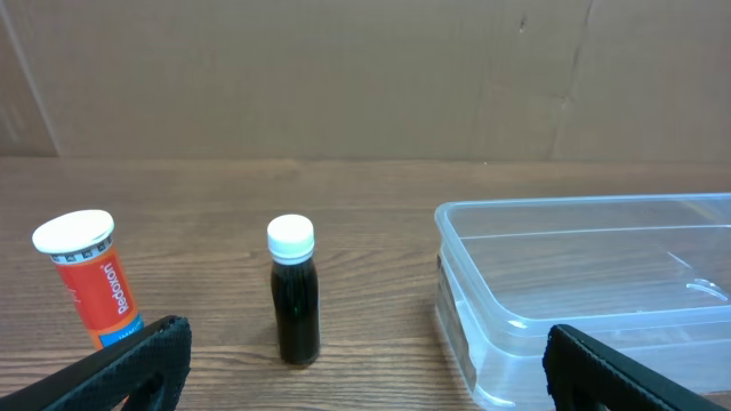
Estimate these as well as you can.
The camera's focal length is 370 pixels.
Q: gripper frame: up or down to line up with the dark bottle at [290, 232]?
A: Down.
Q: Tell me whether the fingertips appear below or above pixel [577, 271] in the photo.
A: Below.
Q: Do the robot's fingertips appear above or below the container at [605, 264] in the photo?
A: Below.
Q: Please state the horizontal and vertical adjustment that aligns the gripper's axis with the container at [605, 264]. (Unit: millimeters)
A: 234 millimeters right, 137 millimeters down.
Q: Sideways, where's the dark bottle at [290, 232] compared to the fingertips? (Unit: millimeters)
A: 48 millimeters left.
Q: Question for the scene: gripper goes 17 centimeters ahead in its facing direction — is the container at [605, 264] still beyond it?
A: Yep.
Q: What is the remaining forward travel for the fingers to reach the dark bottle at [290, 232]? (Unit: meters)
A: 0.133 meters.
